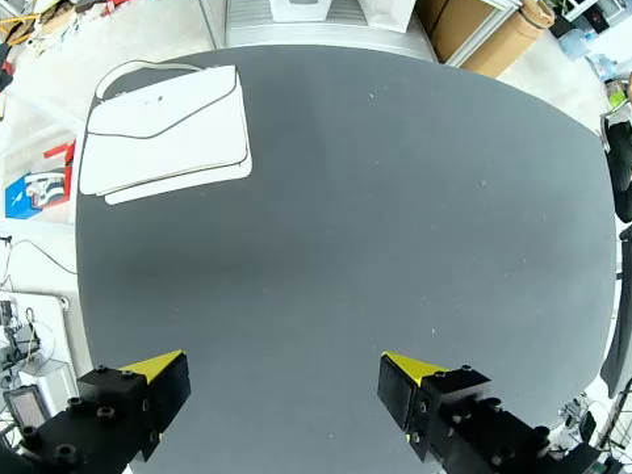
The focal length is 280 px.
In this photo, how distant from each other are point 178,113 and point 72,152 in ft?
4.117

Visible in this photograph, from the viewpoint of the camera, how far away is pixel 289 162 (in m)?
0.320

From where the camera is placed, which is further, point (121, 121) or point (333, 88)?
point (333, 88)

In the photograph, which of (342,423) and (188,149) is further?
(342,423)

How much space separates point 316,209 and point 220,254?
12.2 centimetres

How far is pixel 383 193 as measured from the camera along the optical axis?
330 mm

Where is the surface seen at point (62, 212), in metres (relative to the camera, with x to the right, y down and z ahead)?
(-1.205, -0.158, 0.922)

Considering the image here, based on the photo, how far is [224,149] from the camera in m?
0.252

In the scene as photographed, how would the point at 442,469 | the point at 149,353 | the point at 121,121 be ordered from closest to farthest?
the point at 121,121 < the point at 149,353 < the point at 442,469

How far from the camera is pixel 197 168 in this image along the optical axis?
0.255 m

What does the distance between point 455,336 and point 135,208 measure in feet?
1.492

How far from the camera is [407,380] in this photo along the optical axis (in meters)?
0.089

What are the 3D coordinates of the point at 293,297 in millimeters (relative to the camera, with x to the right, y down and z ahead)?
(-25, 69, 311)

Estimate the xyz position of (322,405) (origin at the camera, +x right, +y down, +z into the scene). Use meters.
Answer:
(0.013, 0.212, 0.308)

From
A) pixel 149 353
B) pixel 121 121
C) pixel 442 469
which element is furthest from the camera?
pixel 442 469

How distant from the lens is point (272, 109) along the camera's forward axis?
0.322 metres

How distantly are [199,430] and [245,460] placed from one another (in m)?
0.082

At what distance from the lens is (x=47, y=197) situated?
88.1cm

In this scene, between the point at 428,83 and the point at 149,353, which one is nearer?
the point at 149,353

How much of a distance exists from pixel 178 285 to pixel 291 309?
13.8 cm

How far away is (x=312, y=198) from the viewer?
32.0cm

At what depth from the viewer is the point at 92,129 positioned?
23.6cm

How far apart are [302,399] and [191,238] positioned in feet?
0.796
